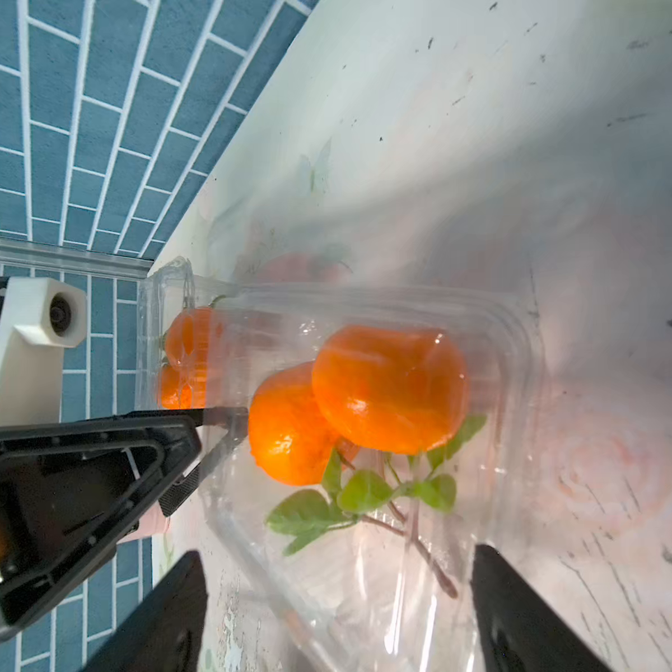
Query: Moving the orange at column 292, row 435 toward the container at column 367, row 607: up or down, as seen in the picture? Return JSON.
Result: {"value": "down"}
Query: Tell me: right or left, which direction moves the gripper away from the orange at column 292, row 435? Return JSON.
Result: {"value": "right"}
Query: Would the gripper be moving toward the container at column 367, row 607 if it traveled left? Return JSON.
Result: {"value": false}
